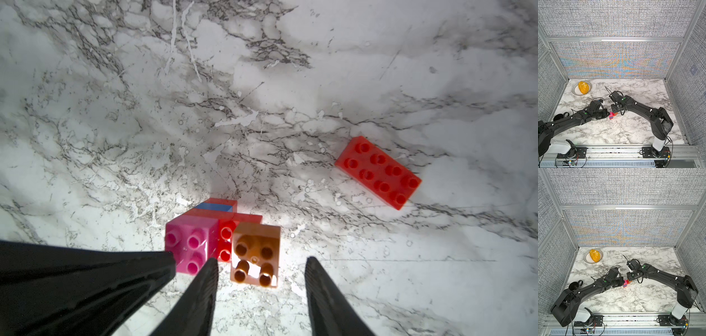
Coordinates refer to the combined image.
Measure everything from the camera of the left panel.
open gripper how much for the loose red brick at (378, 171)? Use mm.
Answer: 33 mm
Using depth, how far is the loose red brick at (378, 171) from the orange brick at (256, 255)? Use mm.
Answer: 126 mm
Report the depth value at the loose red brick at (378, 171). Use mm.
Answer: 166 mm
